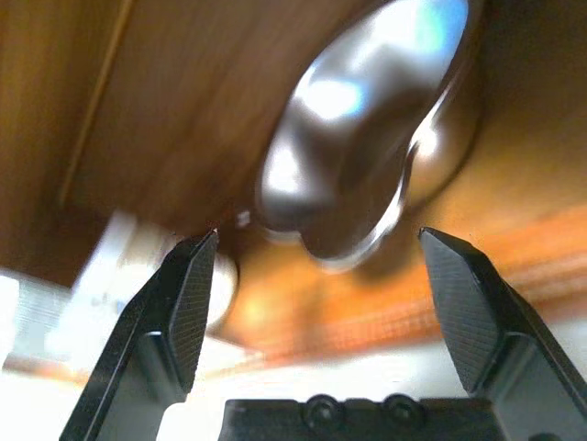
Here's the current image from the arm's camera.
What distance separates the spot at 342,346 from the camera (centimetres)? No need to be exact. 16
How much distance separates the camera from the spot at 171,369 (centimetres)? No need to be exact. 7
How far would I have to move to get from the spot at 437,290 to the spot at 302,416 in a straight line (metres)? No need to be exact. 0.06
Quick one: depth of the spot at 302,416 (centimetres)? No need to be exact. 6
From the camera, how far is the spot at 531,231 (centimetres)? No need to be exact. 11
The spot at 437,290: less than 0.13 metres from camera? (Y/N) Y
